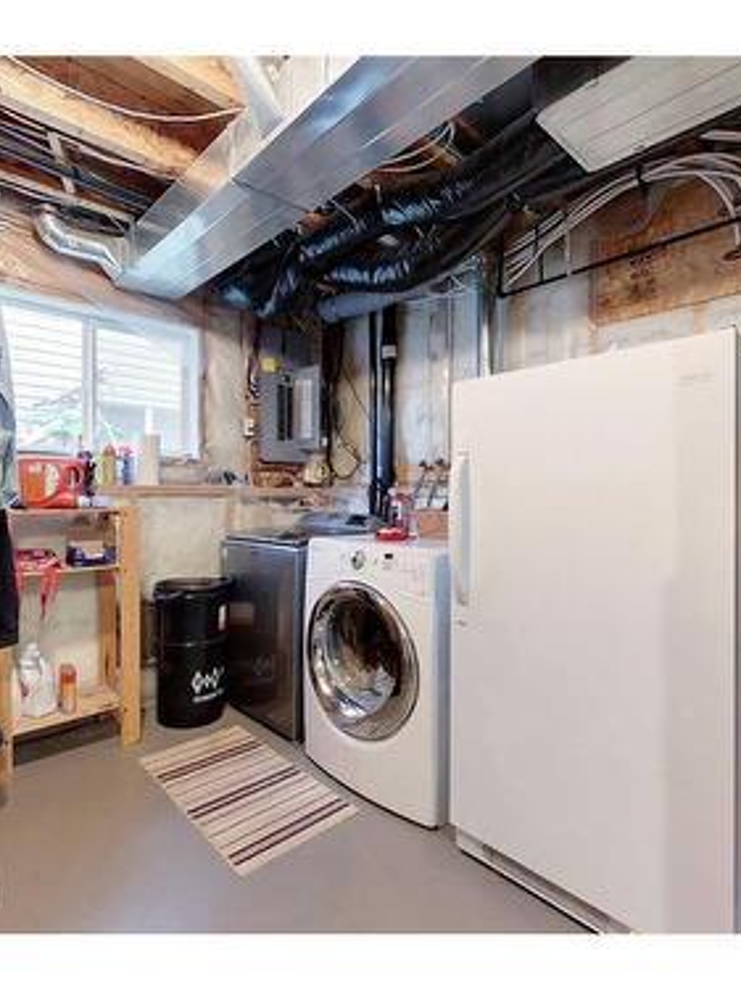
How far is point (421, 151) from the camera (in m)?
2.00
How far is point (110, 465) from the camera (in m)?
2.48
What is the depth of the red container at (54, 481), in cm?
208.8
